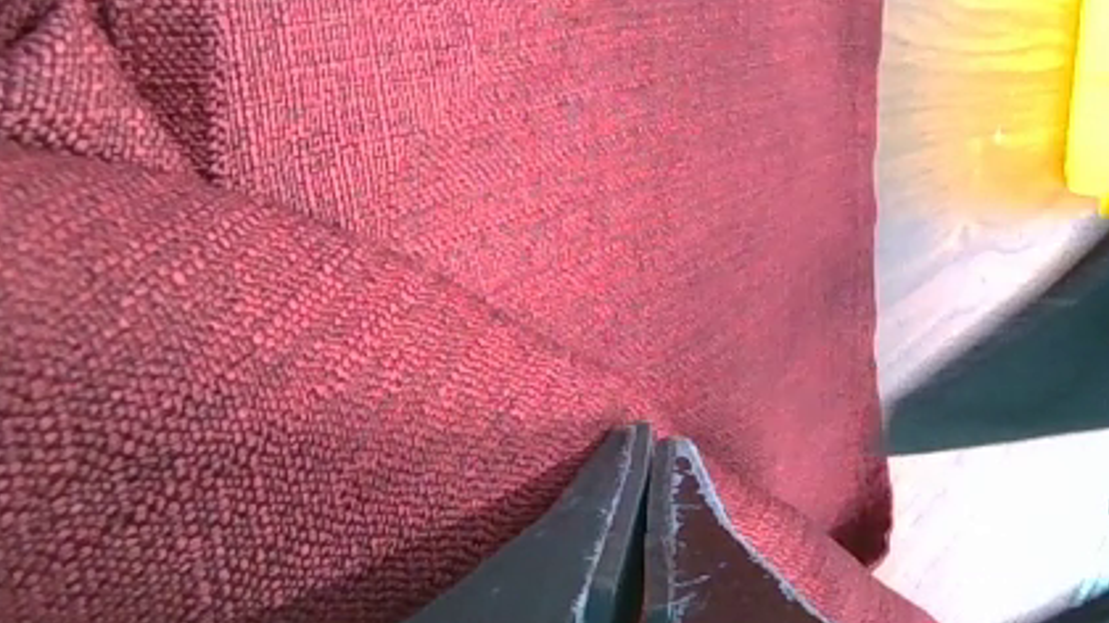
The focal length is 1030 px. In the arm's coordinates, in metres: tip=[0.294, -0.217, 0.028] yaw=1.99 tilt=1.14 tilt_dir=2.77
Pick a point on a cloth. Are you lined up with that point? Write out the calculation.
Cloth: pixel (357, 125)
Going straight down, the gripper lands at: (560, 442)
Offset right in the picture ≈ -0.040 m
Offset up in the picture ≈ 0.047 m
Picture right, in the arm's axes = (cos(yaw), sin(yaw)) = (cos(1.99), sin(1.99)) = (-0.407, 0.913)
Picture up, in the arm's axes = (-sin(yaw), cos(yaw)) = (-0.913, -0.407)
Move = offset right × picture right + offset up × picture up = -0.040 × (-0.407, 0.913) + 0.047 × (-0.913, -0.407) = (-0.027, -0.056) m
Target = tip + move = (0.294, -0.217) + (-0.027, -0.056) = (0.267, -0.273) m
Distance to move = √((-0.027)² + (-0.056)²) = 0.062 m
Lined up (within 0.02 m)? 0.062 ≥ 0.02, so no
